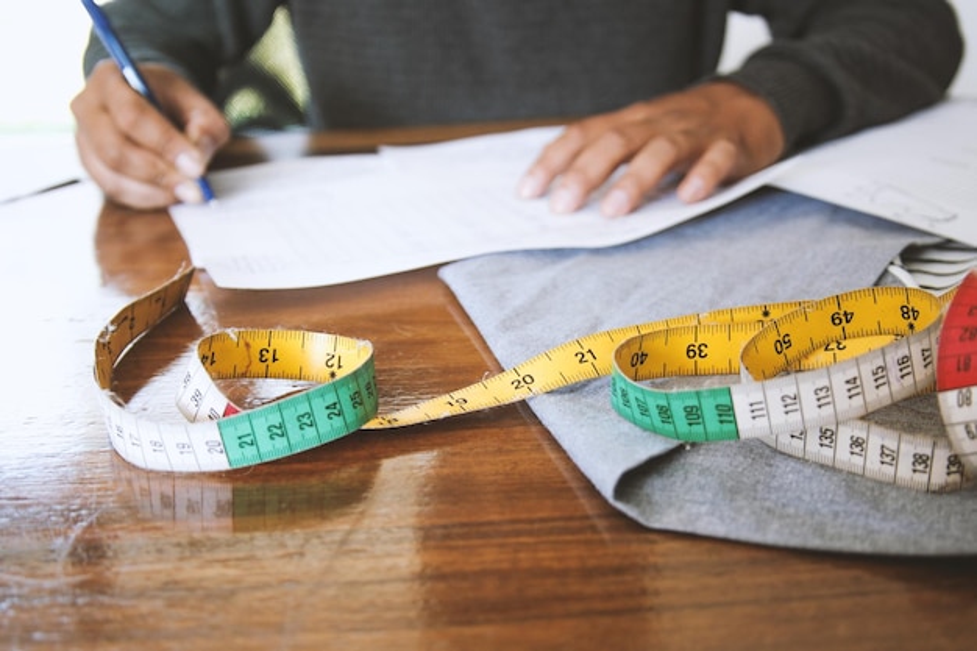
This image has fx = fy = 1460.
How long is the white paper at 400,213 from one end to the other?
Options: 69.4 centimetres | 30.0 centimetres | 45.6 centimetres | 105.6 centimetres

30.0 centimetres

